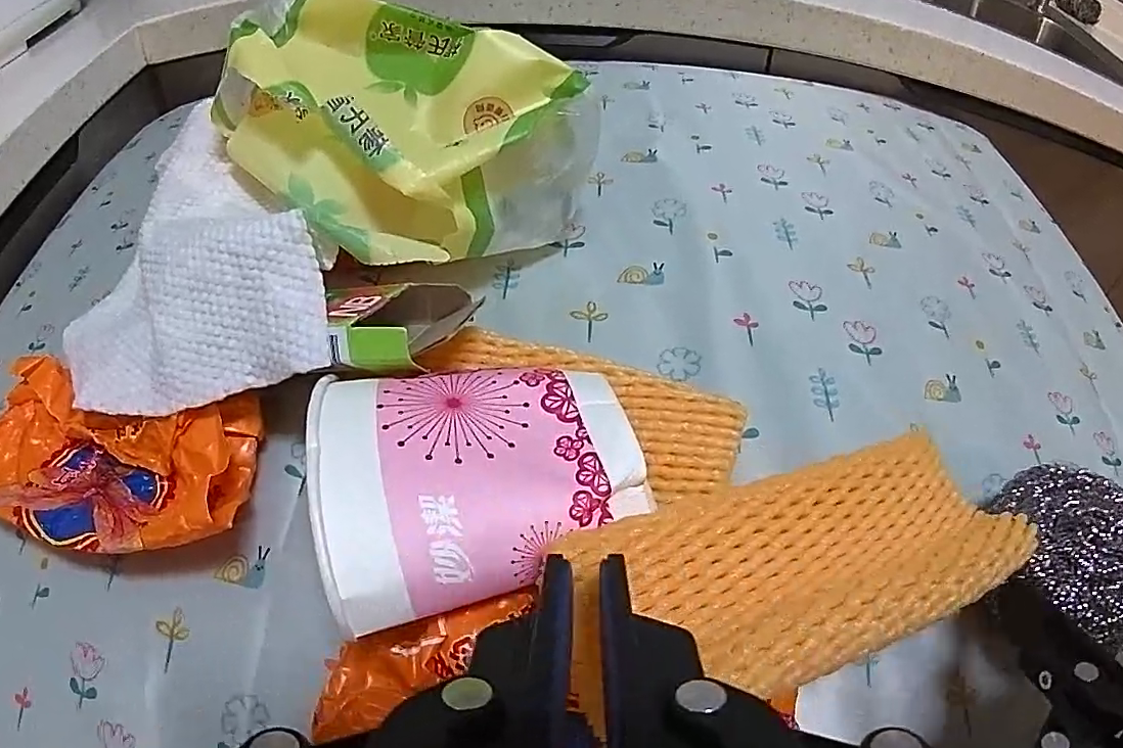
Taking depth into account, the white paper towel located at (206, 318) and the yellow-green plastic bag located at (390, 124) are 0.10 metres apart.
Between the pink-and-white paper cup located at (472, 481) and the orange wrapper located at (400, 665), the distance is 0.05 metres.
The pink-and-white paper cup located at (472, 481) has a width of 0.08 metres.
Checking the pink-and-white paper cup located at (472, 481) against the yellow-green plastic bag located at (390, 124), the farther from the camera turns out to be the yellow-green plastic bag.
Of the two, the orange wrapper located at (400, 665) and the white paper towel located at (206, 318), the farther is the white paper towel.
